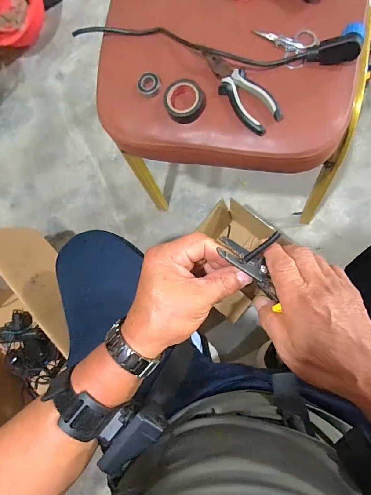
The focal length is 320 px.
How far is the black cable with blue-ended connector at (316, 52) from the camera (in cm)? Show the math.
Edge pixels: (72, 36), (361, 33)
True size across the line of sight ≈ 40.2 cm
Size in pixels = √((361 − 72)² + (36 − 33)²) = 289 px
Depth = focal length × true size ÷ size in pixels = 320 × 40.2 ÷ 289 = 44.5 cm
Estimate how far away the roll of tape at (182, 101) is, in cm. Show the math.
Edge pixels: (184, 78), (184, 124)
True size across the line of sight ≈ 6.4 cm
Size in pixels = 124 − 78 = 46 px
Depth = focal length × true size ÷ size in pixels = 320 × 6.4 ÷ 46 = 44.5 cm
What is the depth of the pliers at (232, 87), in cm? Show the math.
Edge pixels: (205, 58), (265, 129)
True size across the line of sight ≈ 12.7 cm
Size in pixels = √((265 − 205)² + (129 − 58)²) = 93 px
Depth = focal length × true size ÷ size in pixels = 320 × 12.7 ÷ 93 = 43.7 cm
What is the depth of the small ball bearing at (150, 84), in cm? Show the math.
Edge pixels: (148, 72), (148, 97)
True size across the line of sight ≈ 3.6 cm
Size in pixels = 97 − 72 = 25 px
Depth = focal length × true size ÷ size in pixels = 320 × 3.6 ÷ 25 = 46.1 cm
